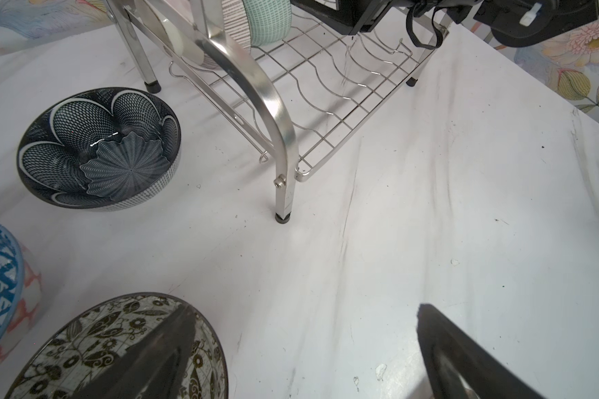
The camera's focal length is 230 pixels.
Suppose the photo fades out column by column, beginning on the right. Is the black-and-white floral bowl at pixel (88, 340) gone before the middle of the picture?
no
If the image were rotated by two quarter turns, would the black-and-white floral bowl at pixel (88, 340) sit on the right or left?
right
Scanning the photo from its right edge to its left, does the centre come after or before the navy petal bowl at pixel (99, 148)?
before
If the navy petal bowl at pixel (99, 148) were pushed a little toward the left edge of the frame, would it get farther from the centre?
yes
